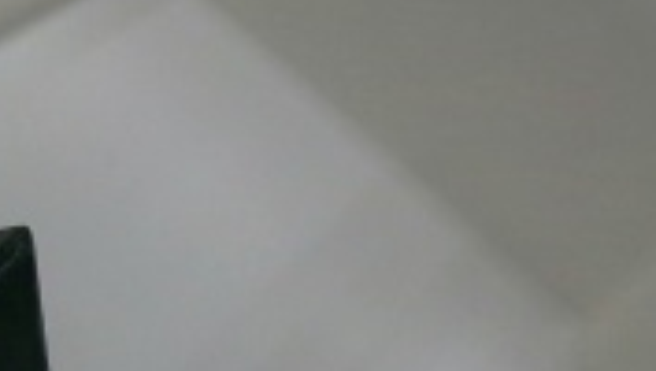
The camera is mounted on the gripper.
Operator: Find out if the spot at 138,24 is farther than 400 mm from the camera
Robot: No
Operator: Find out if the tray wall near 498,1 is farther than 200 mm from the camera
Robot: No
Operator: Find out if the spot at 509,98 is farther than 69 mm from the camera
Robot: Yes
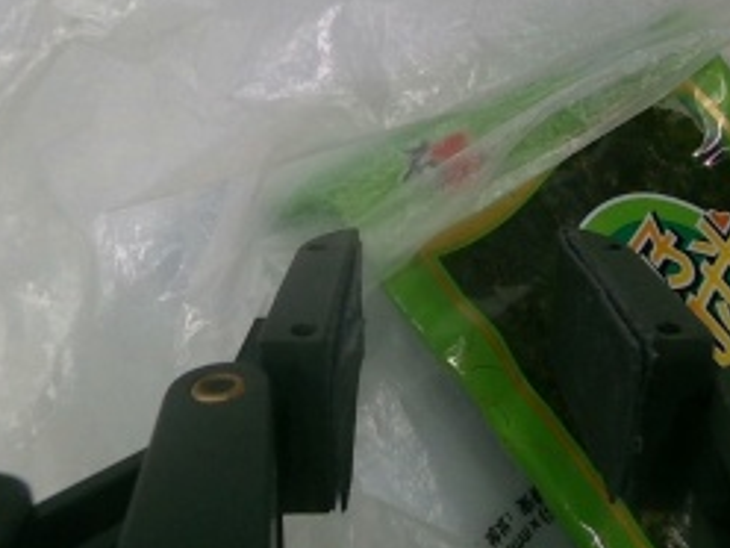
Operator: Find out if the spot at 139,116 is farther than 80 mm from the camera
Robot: Yes
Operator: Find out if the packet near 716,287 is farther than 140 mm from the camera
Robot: No
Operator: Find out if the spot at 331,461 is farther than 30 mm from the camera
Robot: Yes
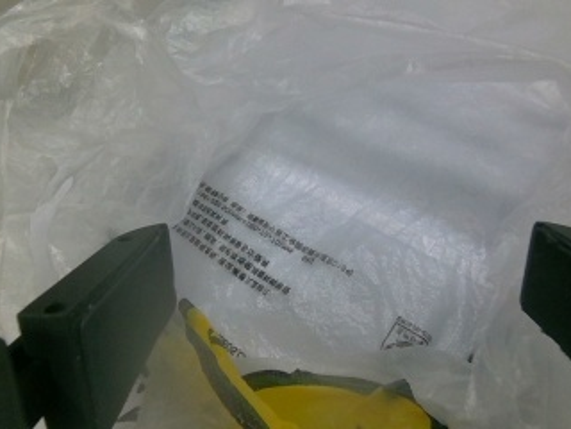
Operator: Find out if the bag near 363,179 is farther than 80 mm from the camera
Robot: Yes
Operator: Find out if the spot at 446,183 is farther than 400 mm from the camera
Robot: No
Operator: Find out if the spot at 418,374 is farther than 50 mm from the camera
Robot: Yes
